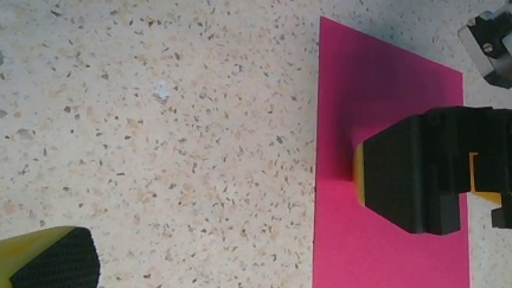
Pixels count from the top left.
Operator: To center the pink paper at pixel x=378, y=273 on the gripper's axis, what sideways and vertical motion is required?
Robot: 41 millimeters to the right, then 173 millimeters down
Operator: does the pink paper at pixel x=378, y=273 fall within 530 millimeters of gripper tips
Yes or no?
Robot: yes
